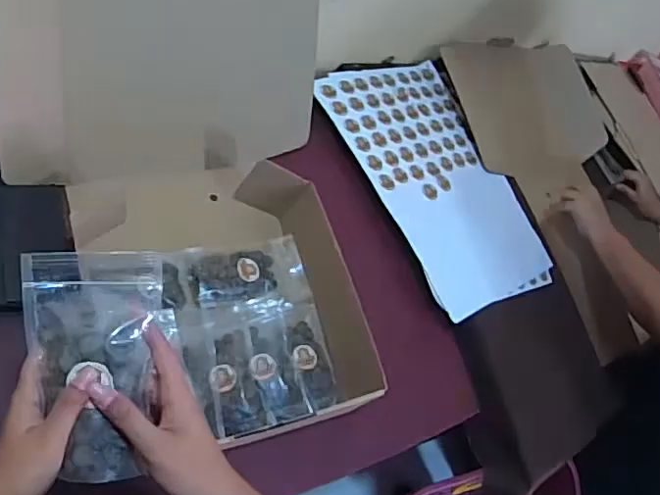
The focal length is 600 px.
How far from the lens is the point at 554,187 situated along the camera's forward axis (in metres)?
1.283

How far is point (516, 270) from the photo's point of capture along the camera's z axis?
3.440ft

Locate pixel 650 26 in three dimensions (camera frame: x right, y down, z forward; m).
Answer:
(1.166, -0.663, 1.752)

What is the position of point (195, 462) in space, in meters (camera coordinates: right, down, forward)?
(-0.084, 0.150, 0.392)

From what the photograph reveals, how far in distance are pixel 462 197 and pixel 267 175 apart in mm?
402

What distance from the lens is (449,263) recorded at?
0.971 meters

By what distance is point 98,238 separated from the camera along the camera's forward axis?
734mm

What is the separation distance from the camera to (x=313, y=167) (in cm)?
96.6

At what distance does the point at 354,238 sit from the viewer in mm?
913

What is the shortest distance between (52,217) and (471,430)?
28.43 inches

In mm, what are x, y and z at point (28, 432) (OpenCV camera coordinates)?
(-196, 132, 361)

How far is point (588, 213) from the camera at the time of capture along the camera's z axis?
1.014 m

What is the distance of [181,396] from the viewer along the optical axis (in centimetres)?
41.1

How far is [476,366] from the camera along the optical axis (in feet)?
3.058
